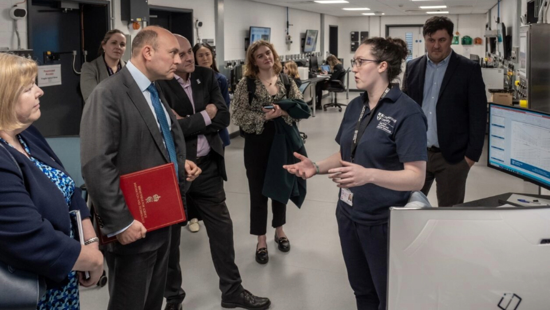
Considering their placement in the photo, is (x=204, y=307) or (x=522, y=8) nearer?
(x=204, y=307)

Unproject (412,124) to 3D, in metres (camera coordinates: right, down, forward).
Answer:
(0.55, -0.12, 2.01)

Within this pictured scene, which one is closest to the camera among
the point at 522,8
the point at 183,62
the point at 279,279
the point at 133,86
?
the point at 133,86

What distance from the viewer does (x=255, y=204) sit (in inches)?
145

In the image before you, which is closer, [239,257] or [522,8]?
[239,257]

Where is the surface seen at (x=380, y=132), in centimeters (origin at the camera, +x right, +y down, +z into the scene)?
(43, -9, 204)

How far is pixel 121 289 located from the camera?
207 centimetres

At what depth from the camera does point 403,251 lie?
3.78 ft

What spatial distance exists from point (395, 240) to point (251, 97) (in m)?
2.48

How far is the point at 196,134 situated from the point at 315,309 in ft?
4.12

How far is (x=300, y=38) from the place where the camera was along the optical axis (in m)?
14.3

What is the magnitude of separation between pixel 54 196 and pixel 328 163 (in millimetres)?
1200

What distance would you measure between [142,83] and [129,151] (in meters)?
0.30

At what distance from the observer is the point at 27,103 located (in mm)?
1521

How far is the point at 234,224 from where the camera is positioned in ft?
14.6

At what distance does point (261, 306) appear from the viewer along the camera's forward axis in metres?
2.98

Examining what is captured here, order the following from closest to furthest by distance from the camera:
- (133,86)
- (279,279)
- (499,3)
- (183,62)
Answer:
(133,86), (183,62), (279,279), (499,3)

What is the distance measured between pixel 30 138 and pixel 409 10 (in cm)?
1485

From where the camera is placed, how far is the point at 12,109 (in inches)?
58.6

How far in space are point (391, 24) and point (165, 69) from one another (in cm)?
1714

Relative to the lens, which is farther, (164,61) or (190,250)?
(190,250)

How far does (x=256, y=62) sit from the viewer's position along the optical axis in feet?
11.6

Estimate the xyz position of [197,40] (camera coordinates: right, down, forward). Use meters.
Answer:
(-1.28, -1.89, 8.29)
